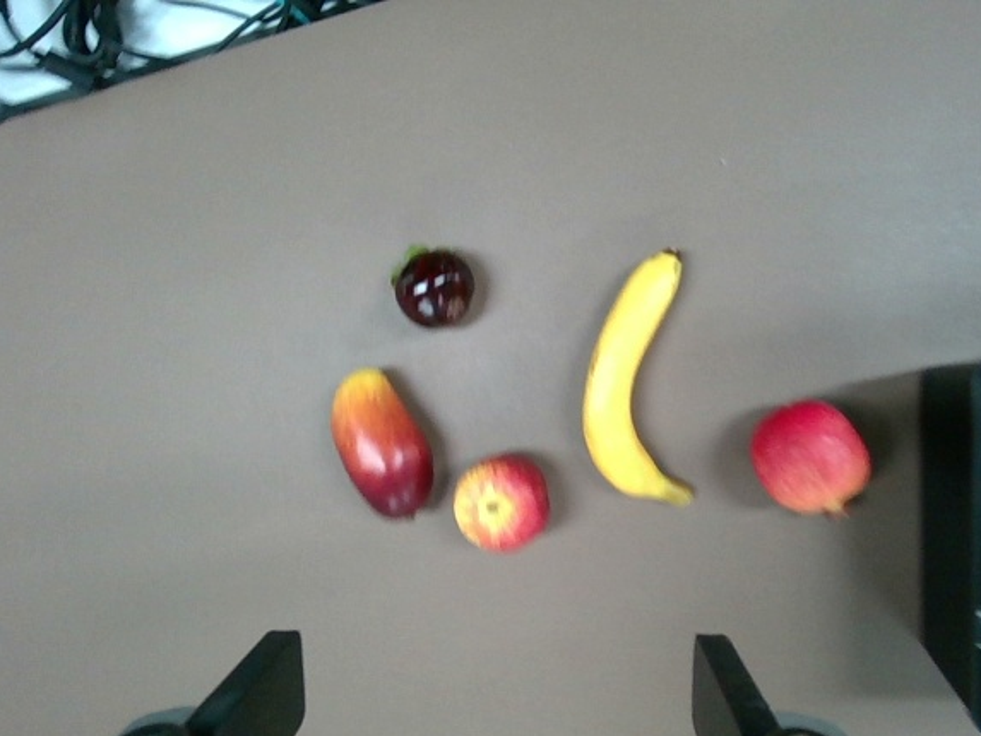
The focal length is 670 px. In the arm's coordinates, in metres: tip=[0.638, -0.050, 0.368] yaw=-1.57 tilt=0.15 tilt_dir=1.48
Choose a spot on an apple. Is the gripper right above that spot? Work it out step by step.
Apple: at (502, 497)
Where the gripper would land: (594, 466)
Error right in the image ≈ -0.064 m
Error up in the image ≈ -0.019 m
Image right, in the arm's axes = (cos(yaw), sin(yaw)) = (cos(-1.57), sin(-1.57)) = (0.001, -1.000)
Image up, in the arm's axes = (-sin(yaw), cos(yaw)) = (1.000, 0.001)
Move = error right · image right + error up · image up = -0.064 · (0.001, -1.000) + (-0.019) · (1.000, 0.001) = (-0.019, 0.064) m
Goal = tip + move = (0.638, -0.050) + (-0.019, 0.064) = (0.619, 0.014) m
Length of the move = √((-0.019)² + 0.064²) = 0.067 m
Lined up (within 0.02 m)? 0.067 ≥ 0.02, so no
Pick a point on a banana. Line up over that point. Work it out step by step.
Banana: at (615, 449)
Where the gripper would land: (594, 466)
Error right in the image ≈ 0.017 m
Error up in the image ≈ 0.014 m
Image right, in the arm's axes = (cos(yaw), sin(yaw)) = (cos(-1.57), sin(-1.57)) = (0.001, -1.000)
Image up, in the arm's axes = (-sin(yaw), cos(yaw)) = (1.000, 0.001)
Move = error right · image right + error up · image up = 0.017 · (0.001, -1.000) + 0.014 · (1.000, 0.001) = (0.014, -0.017) m
Goal = tip + move = (0.638, -0.050) + (0.014, -0.017) = (0.652, -0.067) m
Length of the move = √(0.014² + (-0.017)²) = 0.022 m
Already lined up (within 0.02 m)? 0.022 ≥ 0.02, so no
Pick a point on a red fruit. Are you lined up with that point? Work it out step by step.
Red fruit: at (810, 457)
Where the gripper would land: (594, 466)
Error right in the image ≈ 0.148 m
Error up in the image ≈ 0.012 m
Image right, in the arm's axes = (cos(yaw), sin(yaw)) = (cos(-1.57), sin(-1.57)) = (0.001, -1.000)
Image up, in the arm's axes = (-sin(yaw), cos(yaw)) = (1.000, 0.001)
Move = error right · image right + error up · image up = 0.148 · (0.001, -1.000) + 0.012 · (1.000, 0.001) = (0.012, -0.148) m
Goal = tip + move = (0.638, -0.050) + (0.012, -0.148) = (0.650, -0.198) m
Length of the move = √(0.012² + (-0.148)²) = 0.148 m
Lined up (within 0.02 m)? 0.148 ≥ 0.02, so no
